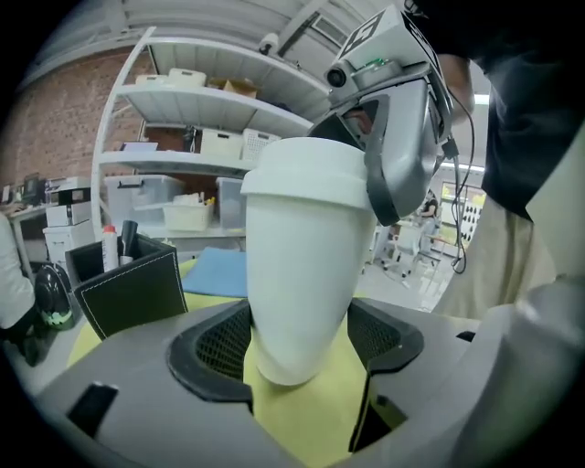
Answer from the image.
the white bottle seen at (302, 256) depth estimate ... 5.2 centimetres
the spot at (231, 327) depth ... 6.1 centimetres
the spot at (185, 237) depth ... 67.9 centimetres
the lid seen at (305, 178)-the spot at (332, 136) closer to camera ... the lid seen at (305, 178)
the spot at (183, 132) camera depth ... 58.8 centimetres
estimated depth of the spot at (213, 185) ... 119.2 centimetres
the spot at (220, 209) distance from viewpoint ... 70.3 centimetres
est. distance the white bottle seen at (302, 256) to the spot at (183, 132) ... 107.3 centimetres
